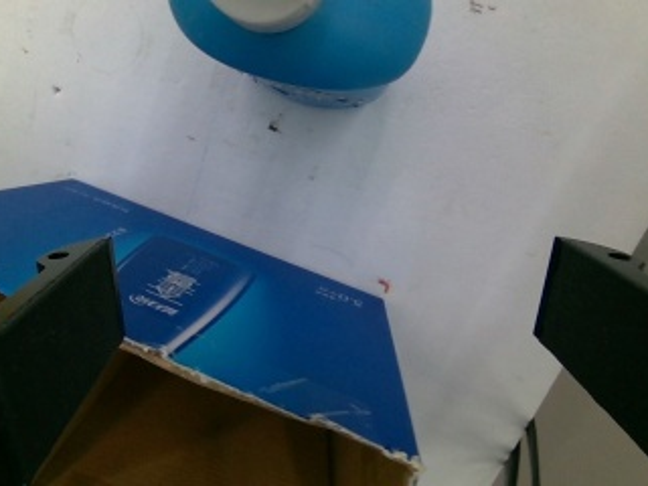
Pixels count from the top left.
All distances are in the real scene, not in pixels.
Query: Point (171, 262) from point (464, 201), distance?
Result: 19.4 centimetres.
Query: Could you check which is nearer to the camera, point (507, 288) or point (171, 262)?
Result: Point (171, 262).
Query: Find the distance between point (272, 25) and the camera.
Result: 11.1 centimetres.
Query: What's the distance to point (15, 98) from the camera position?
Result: 29.4 centimetres.
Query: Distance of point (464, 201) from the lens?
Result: 30.3 centimetres.
